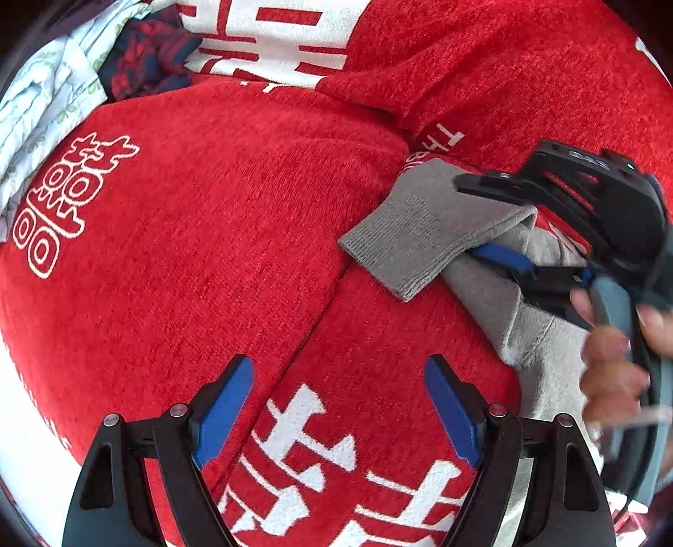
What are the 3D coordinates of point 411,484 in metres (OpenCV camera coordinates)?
(0.052, 0.137, 0.136)

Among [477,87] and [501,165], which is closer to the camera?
[477,87]

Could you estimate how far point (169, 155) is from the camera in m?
0.18

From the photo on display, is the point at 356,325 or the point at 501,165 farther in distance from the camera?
the point at 501,165

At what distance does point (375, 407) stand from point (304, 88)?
1.052ft

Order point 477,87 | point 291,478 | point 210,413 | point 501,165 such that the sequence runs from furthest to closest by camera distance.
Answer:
point 501,165, point 477,87, point 291,478, point 210,413

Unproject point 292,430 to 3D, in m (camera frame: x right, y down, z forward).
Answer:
(-0.028, 0.095, 0.150)

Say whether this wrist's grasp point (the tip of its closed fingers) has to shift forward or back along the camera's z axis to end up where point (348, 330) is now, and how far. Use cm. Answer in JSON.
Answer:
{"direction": "forward", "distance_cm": 5.2}

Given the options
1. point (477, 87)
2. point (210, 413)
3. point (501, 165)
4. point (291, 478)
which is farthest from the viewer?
point (501, 165)

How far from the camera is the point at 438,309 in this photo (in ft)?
0.61

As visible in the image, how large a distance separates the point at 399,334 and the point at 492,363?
0.08m

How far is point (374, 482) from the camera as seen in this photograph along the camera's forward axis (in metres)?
0.14

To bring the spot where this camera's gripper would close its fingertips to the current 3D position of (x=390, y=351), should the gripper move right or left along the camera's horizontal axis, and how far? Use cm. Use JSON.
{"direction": "right", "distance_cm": 3.8}

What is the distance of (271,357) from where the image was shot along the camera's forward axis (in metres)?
0.16

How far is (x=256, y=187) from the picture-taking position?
0.617ft

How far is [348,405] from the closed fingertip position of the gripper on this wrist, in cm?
5.4

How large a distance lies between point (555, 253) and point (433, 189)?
0.516 ft

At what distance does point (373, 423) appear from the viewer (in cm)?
15.5

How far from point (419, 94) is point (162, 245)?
28.1 cm

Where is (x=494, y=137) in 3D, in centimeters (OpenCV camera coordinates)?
(17.4, -16.4, 21.4)

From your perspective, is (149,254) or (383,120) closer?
(149,254)

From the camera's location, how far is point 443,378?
0.299ft

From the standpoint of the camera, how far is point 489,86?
6.58 inches

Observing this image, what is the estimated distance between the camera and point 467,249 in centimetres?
17.3

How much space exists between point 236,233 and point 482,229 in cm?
17.8

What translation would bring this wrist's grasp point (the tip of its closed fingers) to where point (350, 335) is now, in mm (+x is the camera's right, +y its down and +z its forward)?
(10, 0, 50)

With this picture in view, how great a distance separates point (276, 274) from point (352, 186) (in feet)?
0.35
